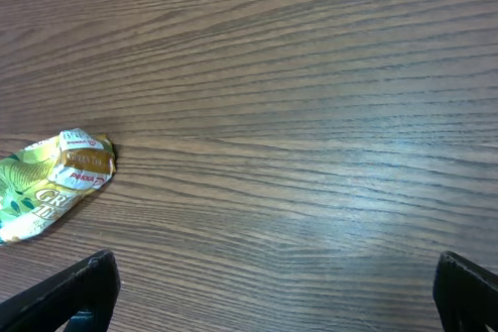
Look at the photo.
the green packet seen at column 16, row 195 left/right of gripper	Left.
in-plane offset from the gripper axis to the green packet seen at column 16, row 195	Left by 20.1 cm, down by 6.6 cm.
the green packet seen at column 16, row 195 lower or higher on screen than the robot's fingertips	Higher.
